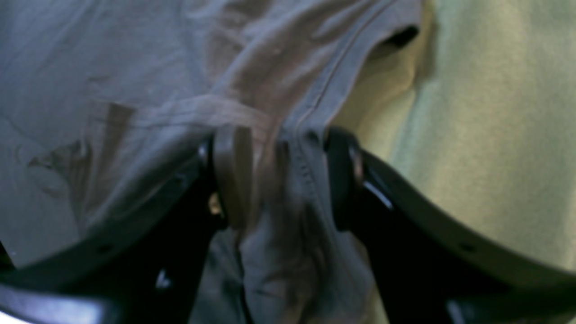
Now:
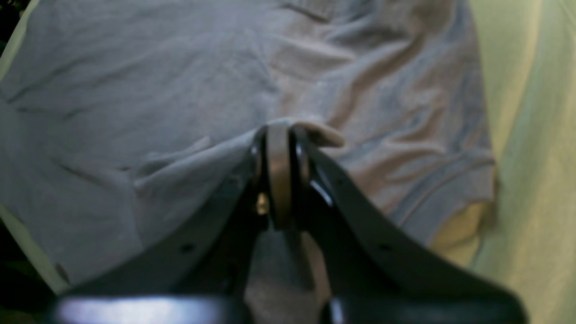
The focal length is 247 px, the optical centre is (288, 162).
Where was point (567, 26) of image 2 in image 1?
out of view
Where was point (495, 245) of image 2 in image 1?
[432, 93]
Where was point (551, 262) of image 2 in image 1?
[491, 99]
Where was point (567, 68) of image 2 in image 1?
out of view
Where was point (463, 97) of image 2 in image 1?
out of view
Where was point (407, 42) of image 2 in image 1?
out of view
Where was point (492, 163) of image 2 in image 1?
[428, 6]
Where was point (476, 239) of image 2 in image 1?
[412, 91]
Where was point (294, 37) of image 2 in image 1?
out of view
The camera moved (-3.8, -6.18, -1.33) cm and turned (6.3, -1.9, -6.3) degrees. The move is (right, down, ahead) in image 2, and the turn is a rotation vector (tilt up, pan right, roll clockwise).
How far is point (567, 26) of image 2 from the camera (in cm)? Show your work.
Match in image 1: out of view, so can't triangulate
Depth ≈ 15.7 cm
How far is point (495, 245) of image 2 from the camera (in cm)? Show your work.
Match in image 1: (432, 93)
Lens distortion: small
Without the rotation = (432, 93) rotated by (-6.3, 1.9, 6.3) degrees = (445, 137)
Disparity in y = 137 - 245 = -108 px
Pixels from centre = 137 - 162 = -25 px
Depth = (focal length · move down - pixels from centre · move ahead) / disparity = (247 · (-6.18) - (-25) · (-1.33)) / (-108) = (-1526.46 - 33.25) / (-108) = -1559.71 / (-108) = 14.4 cm
